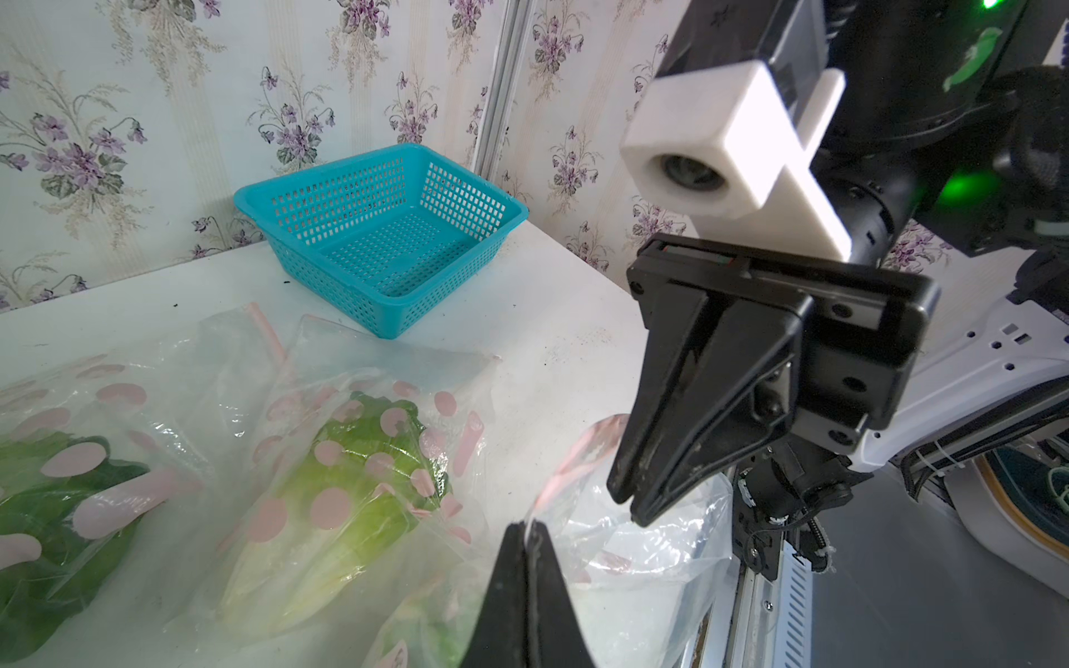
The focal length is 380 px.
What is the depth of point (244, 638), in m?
0.284
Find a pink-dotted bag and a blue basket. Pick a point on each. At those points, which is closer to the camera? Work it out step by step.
Pink-dotted bag: pixel (128, 430), depth: about 26.4 cm
Blue basket: pixel (384, 226), depth: about 66.9 cm
Compare the depths: 26.4 < 66.9
Answer: pink-dotted bag
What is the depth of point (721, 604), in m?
0.418
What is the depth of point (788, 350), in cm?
13.1
